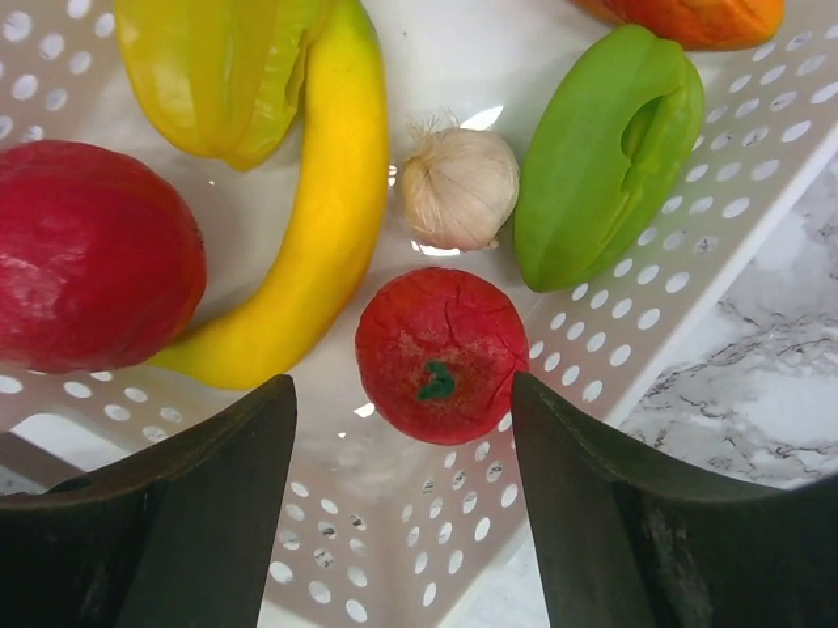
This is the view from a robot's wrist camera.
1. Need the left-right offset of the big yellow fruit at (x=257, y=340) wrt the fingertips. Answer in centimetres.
For the big yellow fruit at (x=257, y=340): 5.4 cm left.
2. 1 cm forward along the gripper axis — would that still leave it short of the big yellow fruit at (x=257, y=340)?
yes
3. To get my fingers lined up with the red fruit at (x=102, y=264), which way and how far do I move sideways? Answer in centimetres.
It comes to 8.2 cm left.
